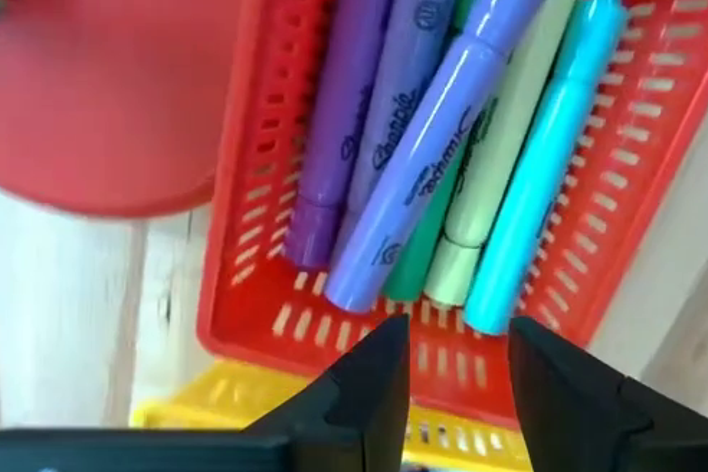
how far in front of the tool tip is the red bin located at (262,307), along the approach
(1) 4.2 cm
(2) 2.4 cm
1
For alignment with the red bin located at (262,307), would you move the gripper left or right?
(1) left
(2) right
1
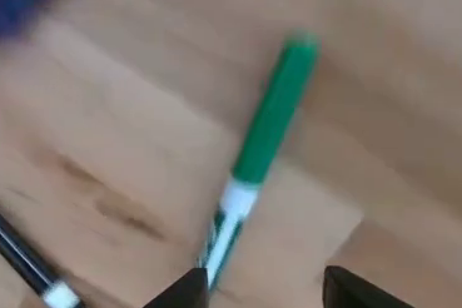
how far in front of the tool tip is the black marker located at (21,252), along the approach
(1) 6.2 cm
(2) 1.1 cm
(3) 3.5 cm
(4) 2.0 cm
1
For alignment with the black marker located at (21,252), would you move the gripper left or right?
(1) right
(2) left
2
